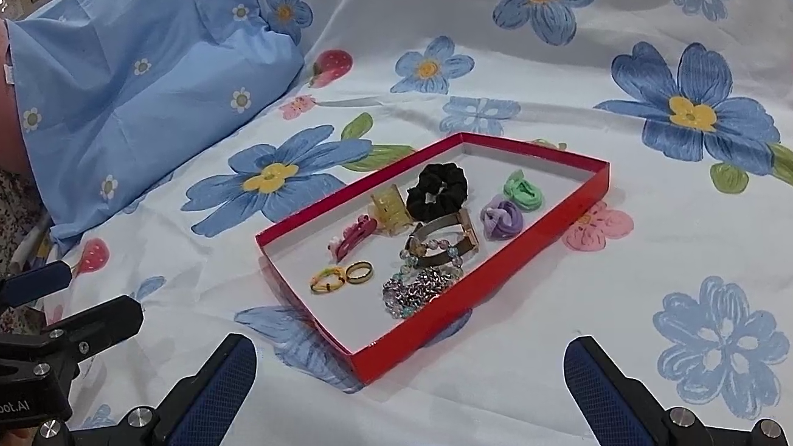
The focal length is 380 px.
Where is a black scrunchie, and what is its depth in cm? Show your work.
Pixel: (445, 181)
Opposite edges: (406, 201), (466, 179)
Size in pixels = sqrt((466 - 406)^2 + (201 - 179)^2) = 64 px
Real size ≈ 6.6 cm
Depth = focal length * real size / size in pixels = 380 * 6.6 / 64 = 39.2 cm
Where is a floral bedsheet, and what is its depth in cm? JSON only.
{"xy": [711, 184], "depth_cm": 29.1}
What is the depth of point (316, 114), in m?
0.643
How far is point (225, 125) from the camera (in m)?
0.667
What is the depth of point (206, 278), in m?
0.330
